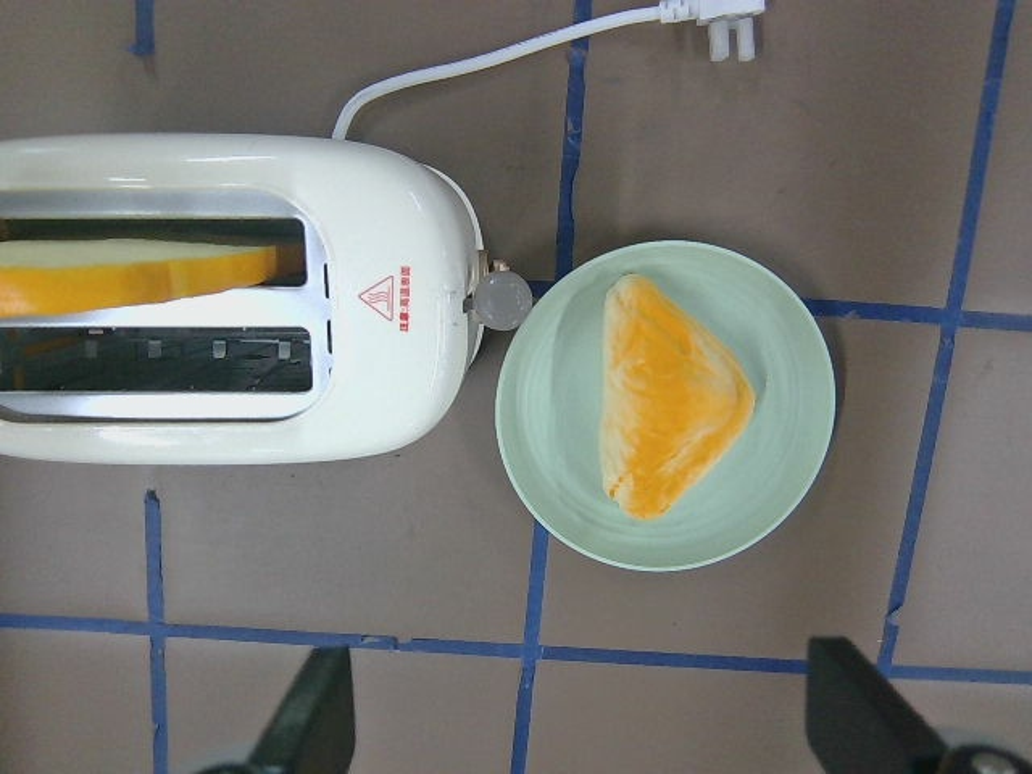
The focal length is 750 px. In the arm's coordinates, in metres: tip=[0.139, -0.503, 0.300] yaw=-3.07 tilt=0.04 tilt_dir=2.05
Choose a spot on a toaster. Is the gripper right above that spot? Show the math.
Toaster: at (331, 362)
Where the gripper would land: (534, 416)
Offset right in the picture ~ -0.083 m
Offset up in the picture ~ 0.051 m
Picture right, in the arm's axes = (cos(yaw), sin(yaw)) = (cos(-3.07), sin(-3.07)) = (-0.997, -0.072)
Picture up, in the arm's axes = (-sin(yaw), cos(yaw)) = (0.072, -0.997)
Move = offset right * picture right + offset up * picture up = -0.083 * (-0.997, -0.072) + 0.051 * (0.072, -0.997) = (0.086, -0.045) m
Target = tip + move = (0.139, -0.503) + (0.086, -0.045) = (0.225, -0.548) m
Length of the move = sqrt(0.086**2 + (-0.045)**2) = 0.097 m
Lined up (within 0.02 m)? 0.097 >= 0.02, so no
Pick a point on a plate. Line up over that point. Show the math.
Plate: at (550, 386)
Where the gripper would land: (534, 416)
Offset right in the picture ~ 0.010 m
Offset up in the picture ~ 0.018 m
Picture right, in the arm's axes = (cos(yaw), sin(yaw)) = (cos(-3.07), sin(-3.07)) = (-0.997, -0.072)
Picture up, in the arm's axes = (-sin(yaw), cos(yaw)) = (0.072, -0.997)
Move = offset right * picture right + offset up * picture up = 0.010 * (-0.997, -0.072) + 0.018 * (0.072, -0.997) = (-0.009, -0.019) m
Target = tip + move = (0.139, -0.503) + (-0.009, -0.019) = (0.130, -0.522) m
Length of the move = sqrt((-0.009)**2 + (-0.019)**2) = 0.021 m
Already lined up (within 0.02 m)? 0.021 >= 0.02, so no
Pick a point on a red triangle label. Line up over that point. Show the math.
Red triangle label: at (378, 297)
Where the gripper would land: (534, 416)
Offset right in the picture ~ -0.063 m
Offset up in the picture ~ 0.076 m
Picture right, in the arm's axes = (cos(yaw), sin(yaw)) = (cos(-3.07), sin(-3.07)) = (-0.997, -0.072)
Picture up, in the arm's axes = (-sin(yaw), cos(yaw)) = (0.072, -0.997)
Move = offset right * picture right + offset up * picture up = -0.063 * (-0.997, -0.072) + 0.076 * (0.072, -0.997) = (0.068, -0.071) m
Target = tip + move = (0.139, -0.503) + (0.068, -0.071) = (0.207, -0.574) m
Length of the move = sqrt(0.068**2 + (-0.071)**2) = 0.098 m
Already lined up (within 0.02 m)? 0.098 >= 0.02, so no
